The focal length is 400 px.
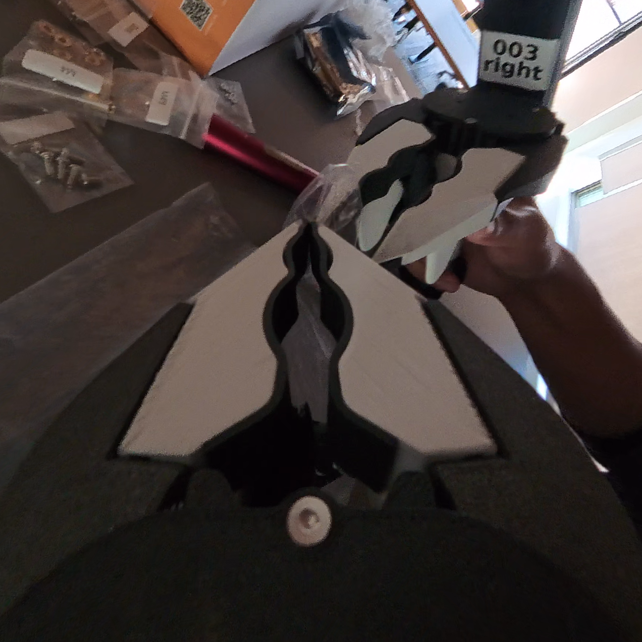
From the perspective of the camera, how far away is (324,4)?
30.6cm

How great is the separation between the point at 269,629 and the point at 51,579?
0.085 feet

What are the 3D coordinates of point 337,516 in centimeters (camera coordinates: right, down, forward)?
(0.2, 2.5, 5.7)

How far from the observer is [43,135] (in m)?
0.161

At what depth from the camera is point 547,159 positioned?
0.179 m

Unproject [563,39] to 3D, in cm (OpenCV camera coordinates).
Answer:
(11.9, -13.9, 17.8)

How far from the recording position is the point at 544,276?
11.11 inches

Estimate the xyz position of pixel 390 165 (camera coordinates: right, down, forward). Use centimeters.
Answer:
(3.2, -7.4, 17.8)

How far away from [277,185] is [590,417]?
308 mm

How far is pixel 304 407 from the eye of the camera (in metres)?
0.218

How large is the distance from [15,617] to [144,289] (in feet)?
0.474

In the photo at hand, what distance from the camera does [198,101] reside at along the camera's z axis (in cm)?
21.6

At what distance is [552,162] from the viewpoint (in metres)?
0.177

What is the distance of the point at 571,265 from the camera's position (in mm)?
291

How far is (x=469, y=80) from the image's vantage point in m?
1.901
